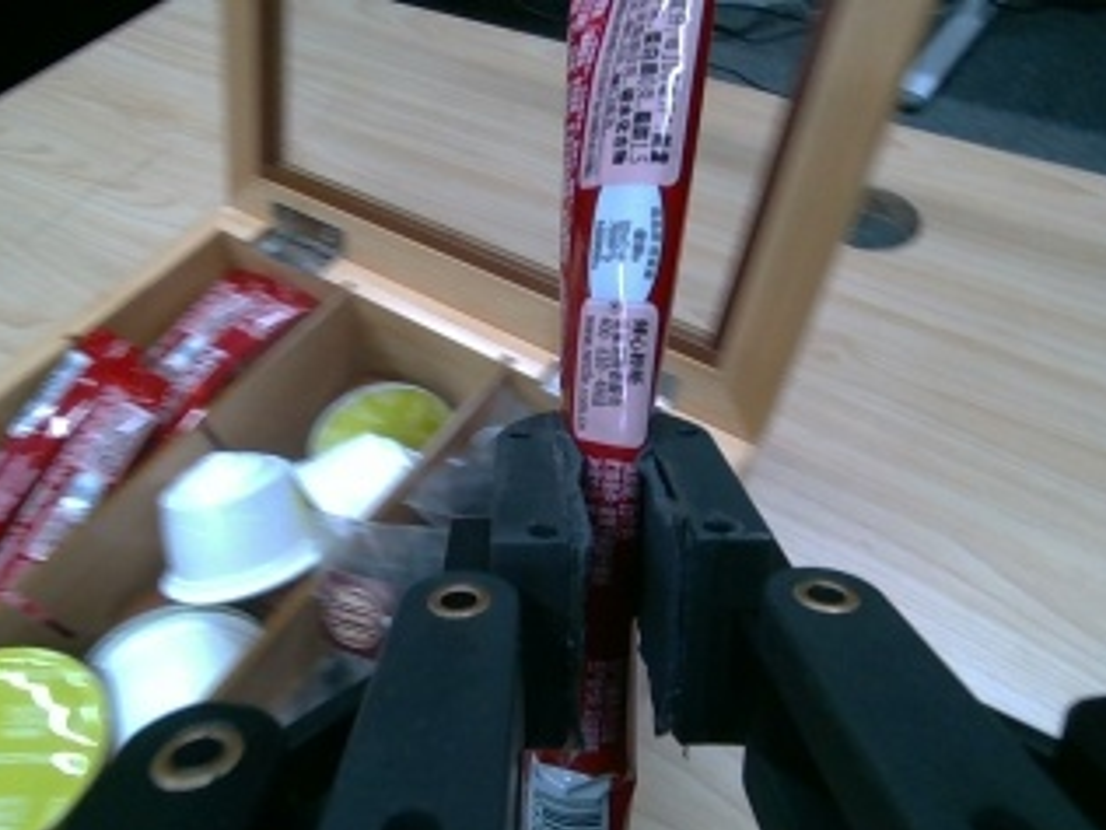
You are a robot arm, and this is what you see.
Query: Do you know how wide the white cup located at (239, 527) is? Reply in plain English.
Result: To fit around the white cup located at (239, 527), the fingers should spread 0.043 m.
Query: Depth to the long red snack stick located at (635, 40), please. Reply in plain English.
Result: The long red snack stick located at (635, 40) sits 0.082 m from the camera.
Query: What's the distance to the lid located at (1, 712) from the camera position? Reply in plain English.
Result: From where the picture was taken, the lid located at (1, 712) is about 0.191 m away.
